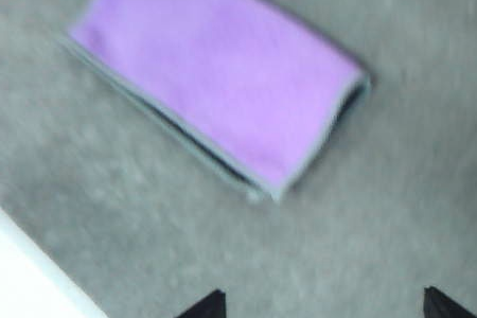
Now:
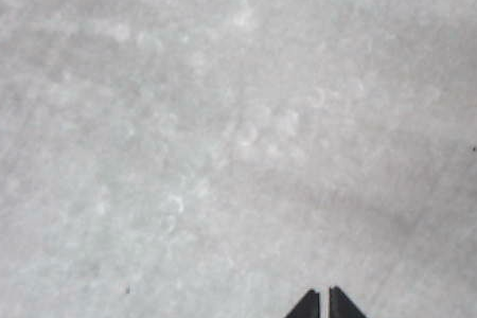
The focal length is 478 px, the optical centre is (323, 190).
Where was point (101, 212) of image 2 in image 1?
[387, 0]
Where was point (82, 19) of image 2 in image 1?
out of view
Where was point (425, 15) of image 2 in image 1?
out of view
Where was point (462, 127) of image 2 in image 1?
out of view
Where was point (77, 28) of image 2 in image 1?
out of view
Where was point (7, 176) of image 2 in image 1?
out of view
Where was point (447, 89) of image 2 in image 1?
out of view
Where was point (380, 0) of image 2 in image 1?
out of view
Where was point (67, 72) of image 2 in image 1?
out of view
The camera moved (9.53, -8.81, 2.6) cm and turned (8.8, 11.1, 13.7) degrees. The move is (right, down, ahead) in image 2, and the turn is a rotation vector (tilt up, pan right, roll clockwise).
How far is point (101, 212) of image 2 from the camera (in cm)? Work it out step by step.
Same point in image 1: (387, 0)
Lens distortion: small
With the camera's turn undone = (387, 0) rotated by (-8.8, -11.1, -13.7) degrees = (258, 82)
Disparity in x = 258 - 101 = 157 px
Pixels from centre = 258 - 323 = -65 px
Depth = (focal length * move right - pixels from centre * move ahead) / disparity = (478 * 9.53 - (-65) * 2.6) / 157 = (4555.34 - (-169)) / 157 = 4724.34 / 157 = 30.1 cm
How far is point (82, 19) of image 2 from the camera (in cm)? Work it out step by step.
Same point in image 1: out of view, so can't triangulate
Depth: about 34.4 cm
